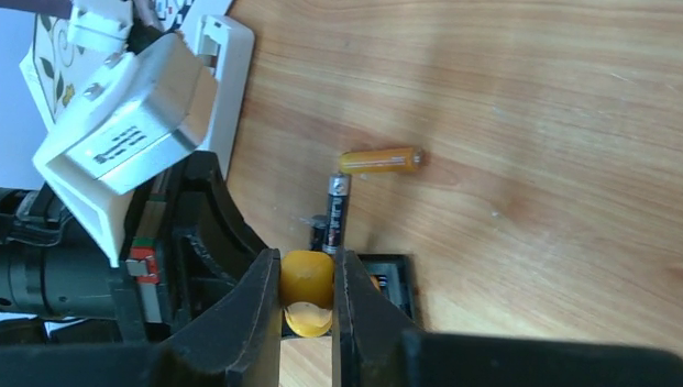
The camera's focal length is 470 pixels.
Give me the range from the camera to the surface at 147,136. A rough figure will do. Estimated at 13 cm.
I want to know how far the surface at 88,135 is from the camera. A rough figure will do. It's about 13 cm away.
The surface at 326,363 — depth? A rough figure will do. The camera is 28 cm from the surface at 326,363.
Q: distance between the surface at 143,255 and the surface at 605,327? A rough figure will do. roughly 16 cm
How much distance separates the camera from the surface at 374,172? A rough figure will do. 23 cm or so.
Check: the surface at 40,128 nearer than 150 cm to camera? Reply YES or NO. YES
